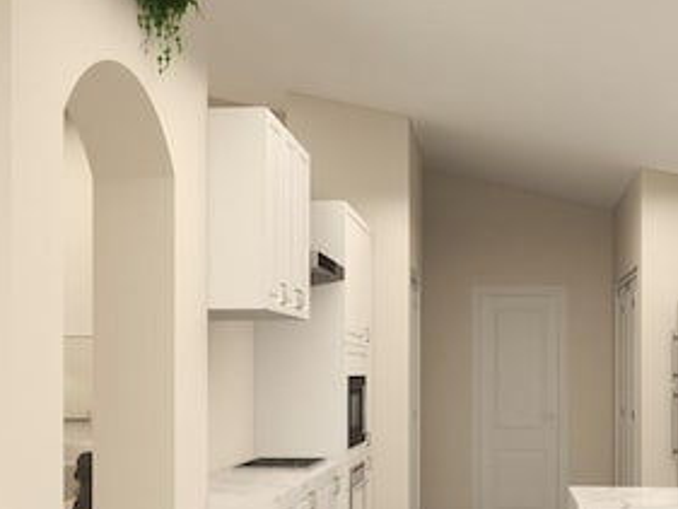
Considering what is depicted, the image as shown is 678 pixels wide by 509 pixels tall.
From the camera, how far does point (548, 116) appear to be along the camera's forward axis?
6.92 metres

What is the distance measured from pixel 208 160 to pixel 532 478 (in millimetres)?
5671

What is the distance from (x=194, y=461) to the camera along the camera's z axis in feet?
14.0

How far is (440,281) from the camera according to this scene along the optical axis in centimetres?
973

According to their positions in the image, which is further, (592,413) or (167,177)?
(592,413)

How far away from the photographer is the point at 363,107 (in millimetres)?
7784

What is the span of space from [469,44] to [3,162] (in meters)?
3.42

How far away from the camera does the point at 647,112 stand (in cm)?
634

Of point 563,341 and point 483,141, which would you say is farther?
point 563,341

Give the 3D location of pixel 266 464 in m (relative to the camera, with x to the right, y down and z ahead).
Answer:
(-0.38, 1.11, 5.88)

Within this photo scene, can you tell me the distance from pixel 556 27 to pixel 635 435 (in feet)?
12.3

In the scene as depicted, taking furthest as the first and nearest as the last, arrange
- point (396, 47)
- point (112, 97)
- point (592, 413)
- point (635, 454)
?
point (592, 413) > point (635, 454) > point (396, 47) > point (112, 97)

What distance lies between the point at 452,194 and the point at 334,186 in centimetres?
224

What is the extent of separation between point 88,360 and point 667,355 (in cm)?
393

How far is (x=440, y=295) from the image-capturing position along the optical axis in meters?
9.71

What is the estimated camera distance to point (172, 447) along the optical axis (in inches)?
159

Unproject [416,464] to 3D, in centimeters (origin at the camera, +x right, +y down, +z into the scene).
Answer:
(58, 158, 827)

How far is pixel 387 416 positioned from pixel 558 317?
8.46 feet

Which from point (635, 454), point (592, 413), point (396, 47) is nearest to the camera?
point (396, 47)

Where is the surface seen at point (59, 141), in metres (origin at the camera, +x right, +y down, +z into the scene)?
(-0.76, -0.30, 3.15)

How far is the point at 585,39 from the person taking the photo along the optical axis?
5.28m

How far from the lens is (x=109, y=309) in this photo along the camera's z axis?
13.6 feet

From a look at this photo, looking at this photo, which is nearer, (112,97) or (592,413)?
(112,97)
